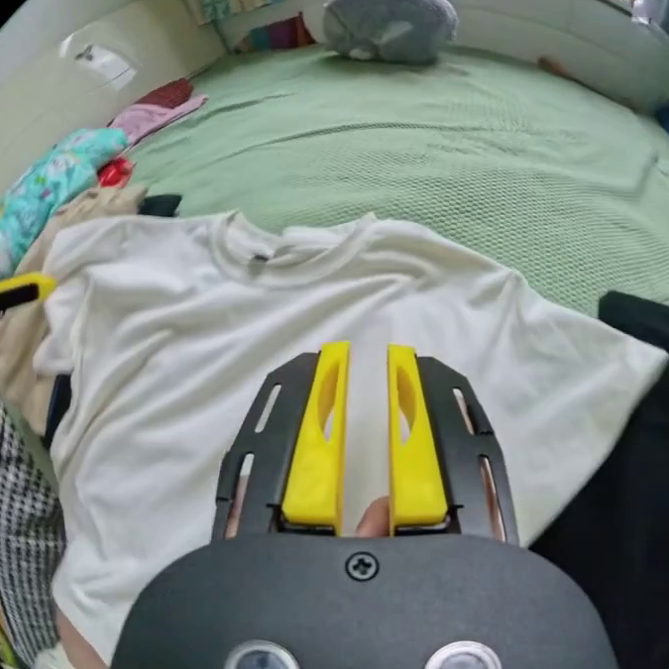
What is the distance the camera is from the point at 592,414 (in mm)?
142

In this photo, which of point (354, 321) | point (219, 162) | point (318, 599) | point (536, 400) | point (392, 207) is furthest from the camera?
point (219, 162)

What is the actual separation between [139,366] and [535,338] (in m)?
0.478

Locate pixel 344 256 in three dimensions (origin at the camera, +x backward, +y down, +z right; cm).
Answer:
(-31.8, -9.2, 1.0)

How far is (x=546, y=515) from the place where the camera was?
0.426 feet

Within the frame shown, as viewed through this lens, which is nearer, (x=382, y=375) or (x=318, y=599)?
(x=318, y=599)

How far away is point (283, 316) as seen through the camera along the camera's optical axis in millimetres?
306

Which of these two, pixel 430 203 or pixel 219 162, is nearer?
pixel 430 203

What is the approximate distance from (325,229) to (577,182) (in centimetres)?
42.5

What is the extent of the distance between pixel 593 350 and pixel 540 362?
0.192 ft

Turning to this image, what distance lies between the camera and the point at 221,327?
320mm

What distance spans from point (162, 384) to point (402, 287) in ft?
1.012

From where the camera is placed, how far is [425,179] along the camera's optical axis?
0.353m

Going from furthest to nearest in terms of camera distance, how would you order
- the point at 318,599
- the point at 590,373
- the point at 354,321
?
1. the point at 354,321
2. the point at 590,373
3. the point at 318,599

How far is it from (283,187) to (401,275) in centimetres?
25.0

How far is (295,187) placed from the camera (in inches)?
15.71

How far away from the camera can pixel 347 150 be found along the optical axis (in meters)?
0.427

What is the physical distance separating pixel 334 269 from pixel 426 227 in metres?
0.129

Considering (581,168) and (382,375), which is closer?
(382,375)

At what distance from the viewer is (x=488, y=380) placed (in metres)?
0.230

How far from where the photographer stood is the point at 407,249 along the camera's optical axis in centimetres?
31.1

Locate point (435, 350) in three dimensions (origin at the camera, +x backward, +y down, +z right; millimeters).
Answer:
(-254, 14, 97)

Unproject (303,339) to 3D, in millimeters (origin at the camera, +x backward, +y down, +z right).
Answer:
(-291, 5, -32)
